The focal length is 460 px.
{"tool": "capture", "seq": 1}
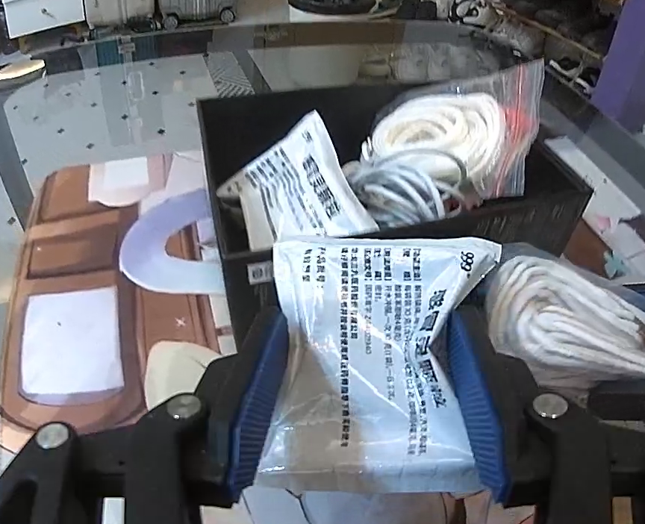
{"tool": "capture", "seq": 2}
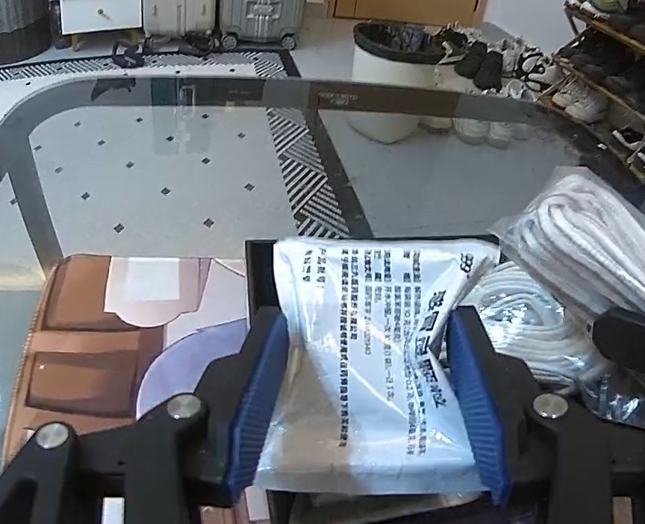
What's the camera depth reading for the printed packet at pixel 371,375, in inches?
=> 4.6
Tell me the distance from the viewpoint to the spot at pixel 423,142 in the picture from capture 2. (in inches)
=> 17.4
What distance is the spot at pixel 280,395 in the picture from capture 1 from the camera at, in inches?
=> 4.9
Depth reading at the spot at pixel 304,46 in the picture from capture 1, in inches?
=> 19.6
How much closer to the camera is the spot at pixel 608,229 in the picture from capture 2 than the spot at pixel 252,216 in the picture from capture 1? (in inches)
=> 3.3
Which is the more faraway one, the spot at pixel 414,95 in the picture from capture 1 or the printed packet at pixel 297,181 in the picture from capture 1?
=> spot at pixel 414,95 in the picture from capture 1
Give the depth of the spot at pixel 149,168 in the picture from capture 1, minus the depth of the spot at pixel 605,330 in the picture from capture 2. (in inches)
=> 7.1
